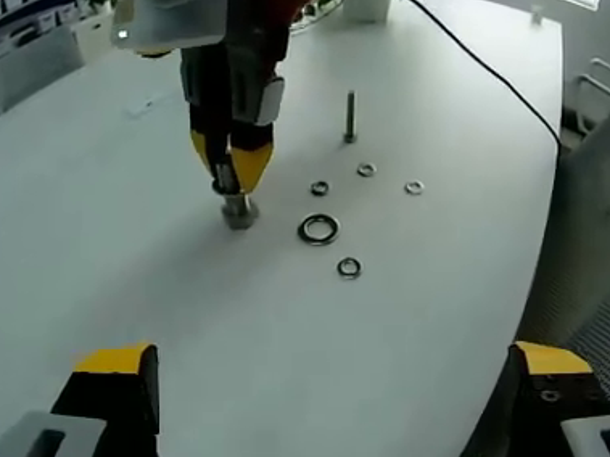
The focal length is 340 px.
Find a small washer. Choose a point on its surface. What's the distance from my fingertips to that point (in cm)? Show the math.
Where the fingertips would meet: pixel (332, 362), depth: about 11.6 cm
Small washer: pixel (327, 219), depth: about 29.5 cm
Ahead = object depth - fingertip depth = 29.5 - 11.6 = 17.9 cm
Right of the fingertips: about 0.1 cm
Down from the fingertips: about -4.4 cm
Straight-line distance = sqrt(ahead^2 + right^2 + down^2) = sqrt(17.9^2 + 0.1^2 + (-4.4)^2) = 18.4 cm
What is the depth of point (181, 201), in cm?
31.6
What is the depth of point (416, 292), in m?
0.238
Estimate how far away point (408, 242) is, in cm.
27.4
